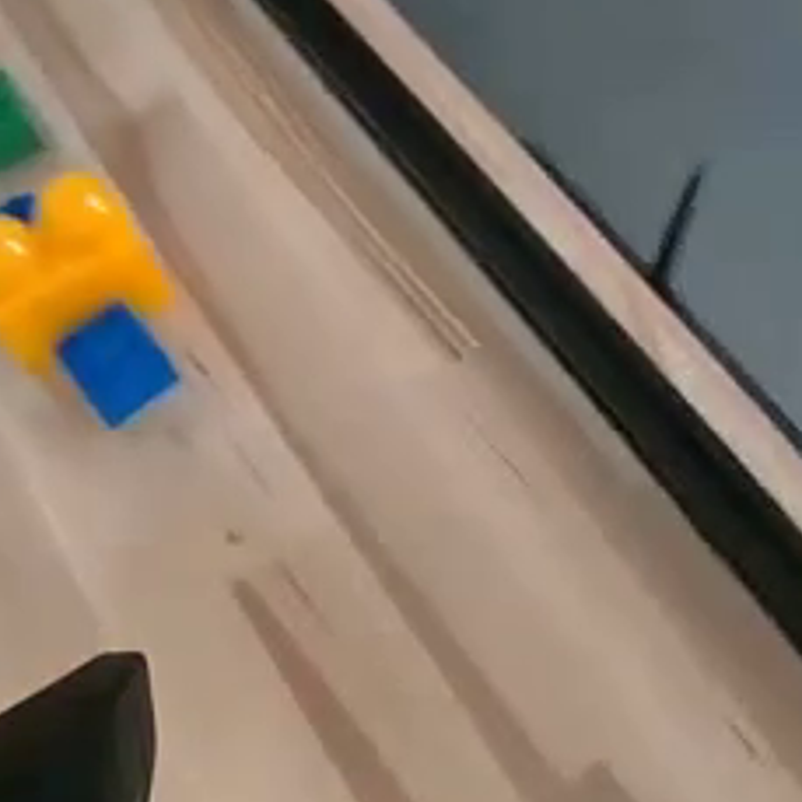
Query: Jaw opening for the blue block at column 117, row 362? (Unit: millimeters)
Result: roughly 31 millimeters
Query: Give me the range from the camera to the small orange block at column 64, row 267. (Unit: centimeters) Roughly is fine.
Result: Approximately 40 centimeters.
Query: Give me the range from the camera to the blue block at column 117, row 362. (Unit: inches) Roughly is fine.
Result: Estimated at 16 inches.
